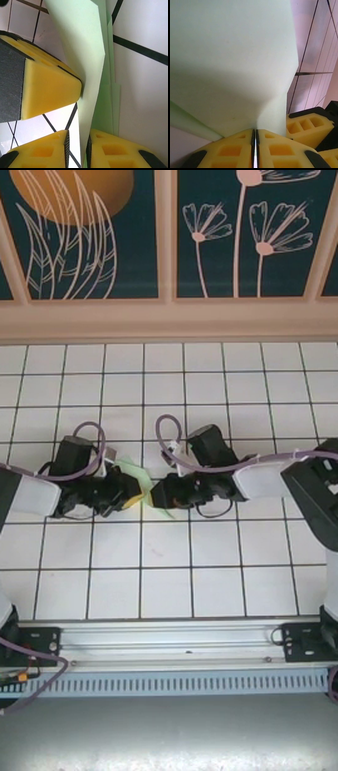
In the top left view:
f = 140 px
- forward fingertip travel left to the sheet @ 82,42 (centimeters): 3.5
